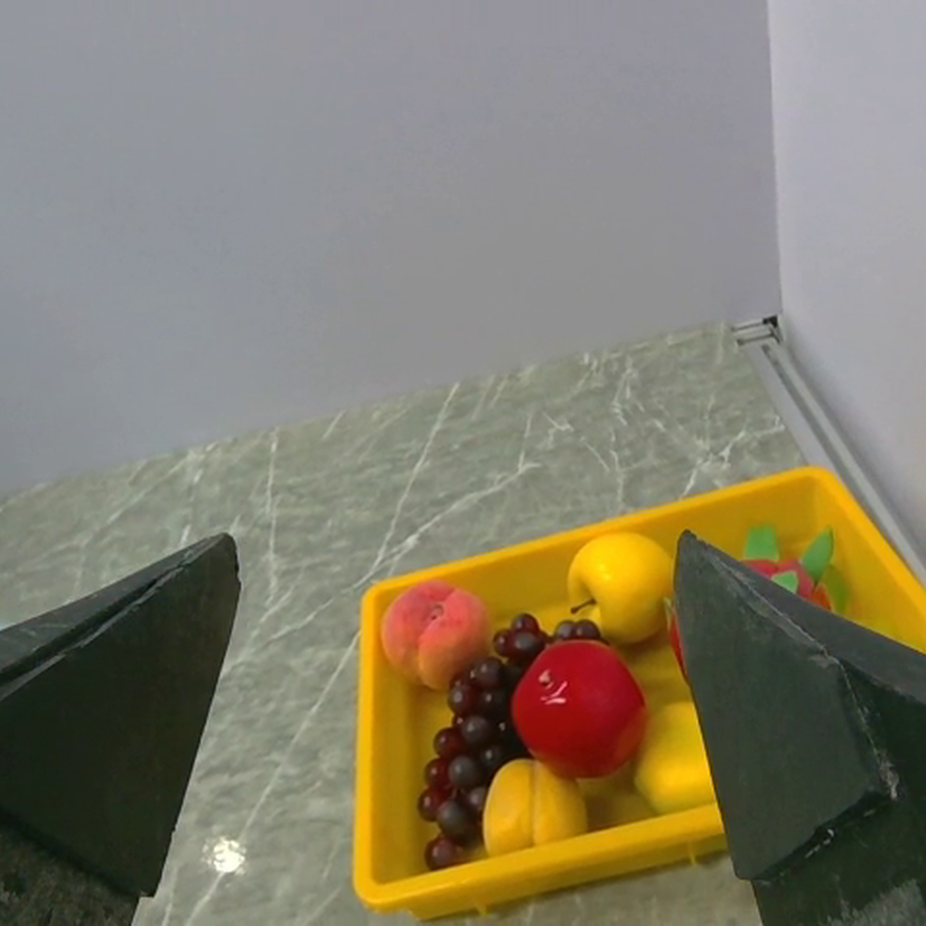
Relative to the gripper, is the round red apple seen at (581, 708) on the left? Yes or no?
No
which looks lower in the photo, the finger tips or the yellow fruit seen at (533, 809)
The yellow fruit seen at (533, 809)
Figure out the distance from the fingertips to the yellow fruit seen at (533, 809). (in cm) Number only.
33.8
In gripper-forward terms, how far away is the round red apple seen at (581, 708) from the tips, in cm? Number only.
8.3
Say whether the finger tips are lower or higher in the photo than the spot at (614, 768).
Higher
